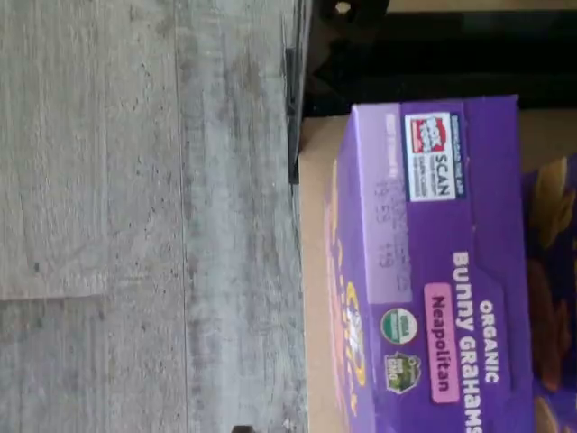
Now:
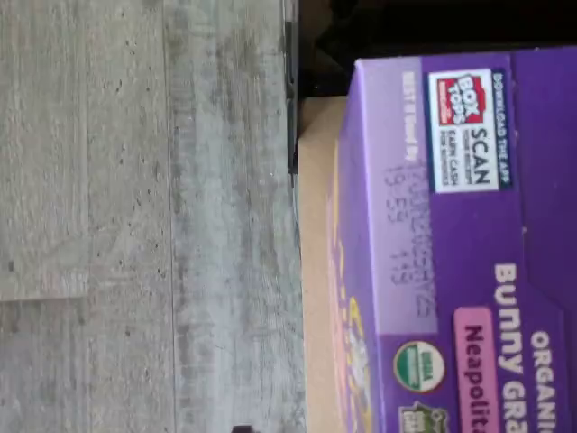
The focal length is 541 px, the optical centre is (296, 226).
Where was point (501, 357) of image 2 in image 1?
[458, 319]
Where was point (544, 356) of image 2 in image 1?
[489, 319]
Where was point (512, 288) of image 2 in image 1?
[465, 269]
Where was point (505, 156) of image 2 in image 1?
[460, 175]
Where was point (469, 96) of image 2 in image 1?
[434, 132]
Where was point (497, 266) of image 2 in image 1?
[454, 254]
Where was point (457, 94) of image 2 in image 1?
[425, 130]
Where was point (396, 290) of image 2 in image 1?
[382, 272]
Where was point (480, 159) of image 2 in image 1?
[442, 177]
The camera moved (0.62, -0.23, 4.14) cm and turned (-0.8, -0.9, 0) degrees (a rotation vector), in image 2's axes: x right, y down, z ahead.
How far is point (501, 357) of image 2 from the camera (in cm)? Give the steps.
In image 1: (458, 319)
Lens distortion: small
Corrected for the turn = (458, 319) rotated by (0.8, 0.9, 0) degrees = (467, 312)
Disparity in y = 312 - 357 = -45 px
Pixels from centre = 312 - 226 = 86 px
Depth = (focal length * move down - pixels from centre * move ahead) / disparity = (541 * (-0.23) - 86 * 4.14) / (-45) = (-124.43 - 356.04) / (-45) = -480.47 / (-45) = 10.7 cm
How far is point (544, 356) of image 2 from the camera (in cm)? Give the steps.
In image 1: (489, 319)
Lens distortion: small
Corrected for the turn = (489, 319) rotated by (0.8, 0.9, 0) degrees = (498, 312)
Disparity in x = 498 - 544 = -46 px
Pixels from centre = 498 - 296 = 202 px
Depth = (focal length * move right - pixels from centre * move ahead) / disparity = (541 * 0.62 - 202 * 4.14) / (-46) = (335.42 - 836.28) / (-46) = -500.86 / (-46) = 10.9 cm
